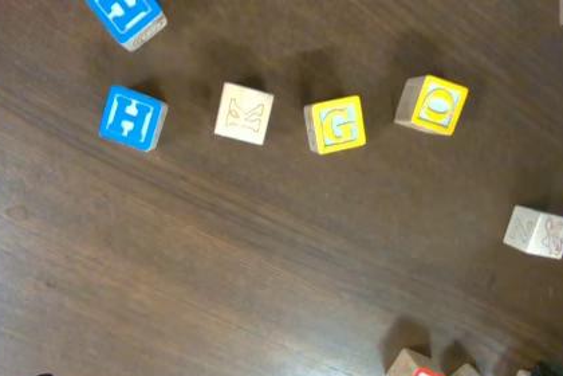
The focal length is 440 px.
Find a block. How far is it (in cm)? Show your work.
Pixel: (136, 113)
Endpoints: (105, 110), (161, 128)
Span in the image = sqrt((161 - 105)^2 + (128 - 110)^2) = 59 px
Physical span: about 3.3 cm
Depth = focal length * physical span / span in the image = 440 * 3.3 / 59 = 24.6 cm
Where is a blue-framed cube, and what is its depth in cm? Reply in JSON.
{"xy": [132, 19], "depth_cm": 23.9}
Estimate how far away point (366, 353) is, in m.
0.350
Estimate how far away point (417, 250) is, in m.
0.332
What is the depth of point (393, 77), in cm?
29.6
